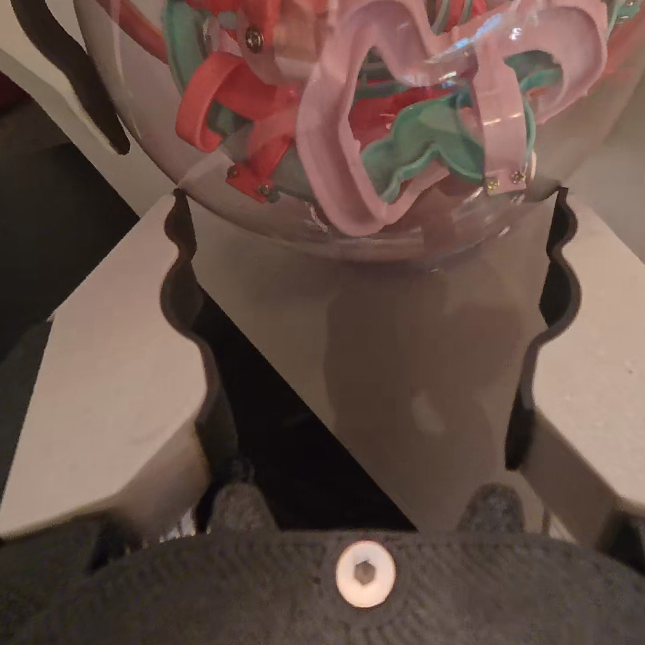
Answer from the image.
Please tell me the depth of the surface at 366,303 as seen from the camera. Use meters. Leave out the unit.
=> 0.211
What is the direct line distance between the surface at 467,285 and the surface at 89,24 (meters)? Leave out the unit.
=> 0.155
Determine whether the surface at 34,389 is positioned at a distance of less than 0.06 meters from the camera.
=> nope
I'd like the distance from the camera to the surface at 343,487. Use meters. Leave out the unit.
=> 0.193
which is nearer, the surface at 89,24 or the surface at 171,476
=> surface at 171,476
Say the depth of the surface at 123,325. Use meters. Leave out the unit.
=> 0.089
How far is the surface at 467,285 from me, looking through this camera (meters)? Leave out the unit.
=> 0.199
